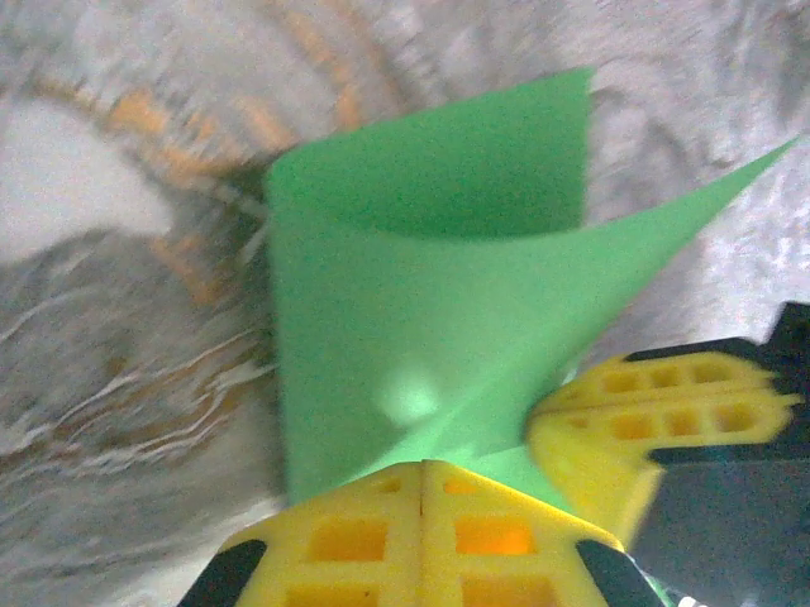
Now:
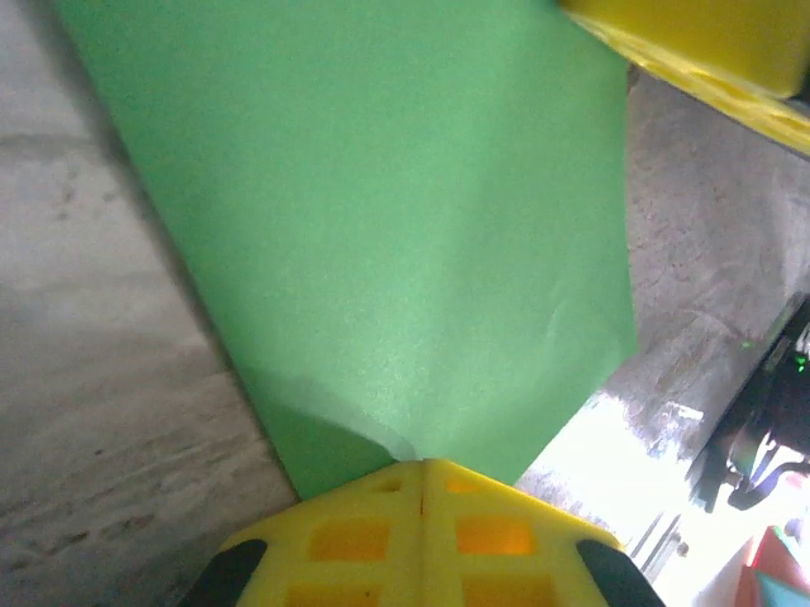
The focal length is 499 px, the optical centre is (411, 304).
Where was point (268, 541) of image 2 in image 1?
on the gripper
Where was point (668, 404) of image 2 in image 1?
hidden
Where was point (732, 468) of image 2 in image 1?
out of view
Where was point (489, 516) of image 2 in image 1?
moved
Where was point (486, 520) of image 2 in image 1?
moved
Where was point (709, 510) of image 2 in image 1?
out of view
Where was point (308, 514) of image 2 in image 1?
on the gripper
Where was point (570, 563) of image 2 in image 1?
on the gripper
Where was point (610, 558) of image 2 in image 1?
on the gripper
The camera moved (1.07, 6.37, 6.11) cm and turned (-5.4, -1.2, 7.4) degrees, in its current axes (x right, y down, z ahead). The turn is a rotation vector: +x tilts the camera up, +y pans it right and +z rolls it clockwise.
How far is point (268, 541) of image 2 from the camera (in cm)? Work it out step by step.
Match in image 1: it moves with the camera, so can't triangulate
Depth by eye ≈ 6.4 cm
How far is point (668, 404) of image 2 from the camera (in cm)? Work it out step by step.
Match in image 1: hidden, so can't triangulate
Depth by eye ≈ 19.8 cm
